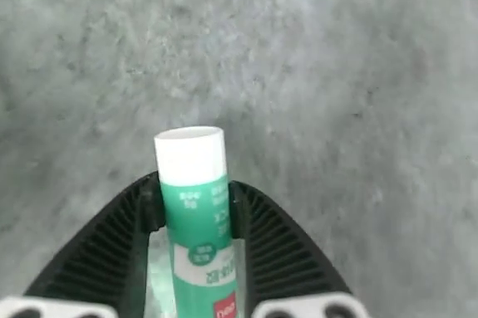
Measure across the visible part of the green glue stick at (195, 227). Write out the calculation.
True span ≈ 2.0 cm
Endpoints: (168, 230), (231, 224)
Apparent span = √((231 − 168)² + (230 − 224)²) = 63 px
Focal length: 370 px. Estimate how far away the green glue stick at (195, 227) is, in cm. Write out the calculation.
Depth = focal length × true span ÷ apparent span = 370 × 2.0 ÷ 63 = 11.7 cm
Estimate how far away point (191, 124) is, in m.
0.142
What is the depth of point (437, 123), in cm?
16.3
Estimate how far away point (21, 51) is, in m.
0.127
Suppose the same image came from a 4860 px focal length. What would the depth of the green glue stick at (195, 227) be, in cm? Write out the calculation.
Depth = focal length × true span ÷ apparent span = 4860 × 2.0 ÷ 63 = 154.3 cm
